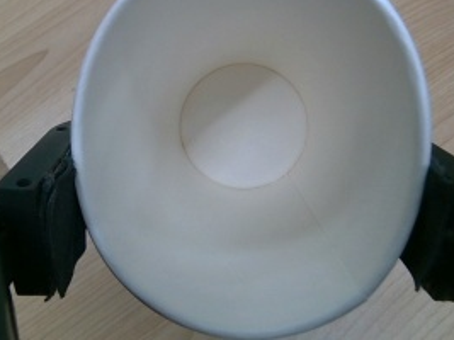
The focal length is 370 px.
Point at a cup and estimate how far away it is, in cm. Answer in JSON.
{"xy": [250, 143], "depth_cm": 13.5}
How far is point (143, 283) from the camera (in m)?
0.08
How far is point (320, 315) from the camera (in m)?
0.08
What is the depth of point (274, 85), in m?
0.13
